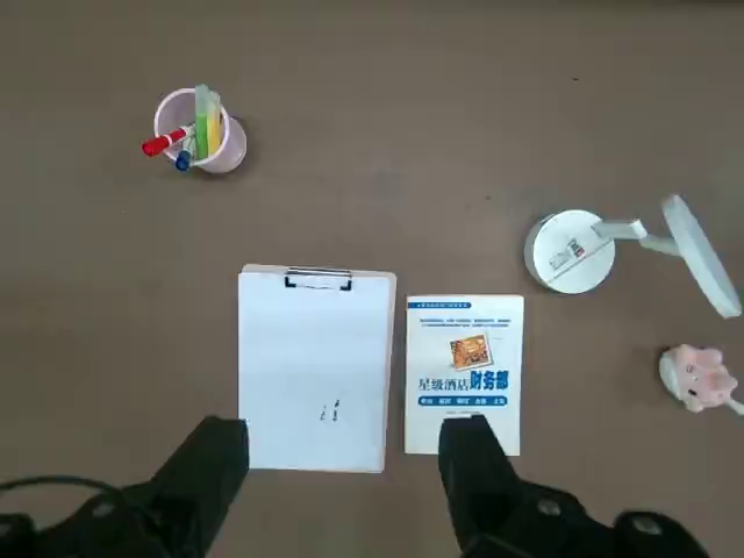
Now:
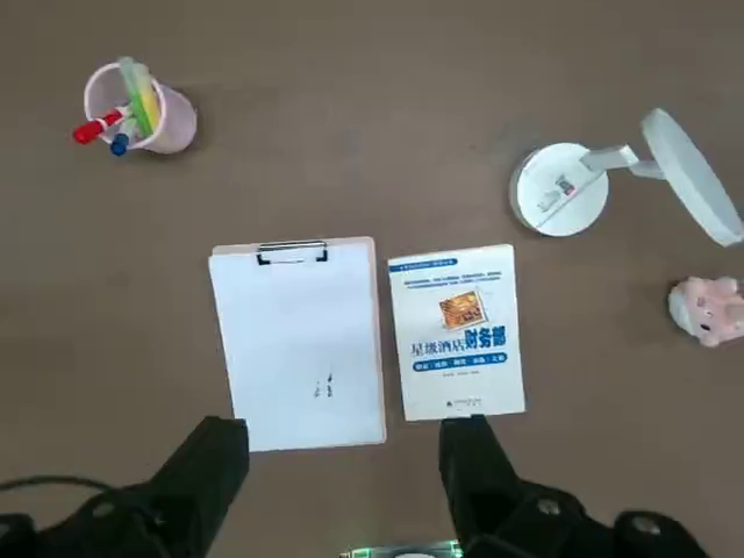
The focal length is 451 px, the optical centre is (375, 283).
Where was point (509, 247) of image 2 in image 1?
[520, 298]
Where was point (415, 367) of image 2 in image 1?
[420, 401]
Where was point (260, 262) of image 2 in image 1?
[287, 284]
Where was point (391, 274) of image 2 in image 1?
[408, 311]
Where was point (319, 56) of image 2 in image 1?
[368, 105]
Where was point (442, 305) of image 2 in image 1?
[452, 344]
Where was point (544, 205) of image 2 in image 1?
[556, 263]
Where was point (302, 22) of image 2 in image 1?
[357, 74]
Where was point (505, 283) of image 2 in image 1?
[513, 330]
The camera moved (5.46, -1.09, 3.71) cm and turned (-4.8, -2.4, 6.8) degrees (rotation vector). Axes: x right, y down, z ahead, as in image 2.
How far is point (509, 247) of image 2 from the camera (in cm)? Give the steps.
In image 1: (520, 298)
Lens distortion: small
Corrected for the turn = (520, 298) rotated by (4.8, 2.4, -6.8) degrees = (540, 242)
Parallax in x = 540 − 509 = 31 px
Pixels from centre = 540 − 375 = 165 px
Depth = (focal length × move right − pixels from centre × move ahead) ÷ parallax = (451 × 5.46 − 165 × 3.71) ÷ 31 = (2462.46 − 612.15) ÷ 31 = 1850.31 ÷ 31 = 59.7 cm
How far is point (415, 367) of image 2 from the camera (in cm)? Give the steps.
In image 1: (420, 401)
Lens distortion: small
Corrected for the turn = (420, 401) rotated by (4.8, 2.4, -6.8) degrees = (449, 355)
Parallax in x = 449 − 415 = 34 px
Pixels from centre = 449 − 375 = 74 px
Depth = (focal length × move right − pixels from centre × move ahead) ÷ parallax = (451 × 5.46 − 74 × 3.71) ÷ 34 = (2462.46 − 274.54) ÷ 34 = 2187.92 ÷ 34 = 64.4 cm
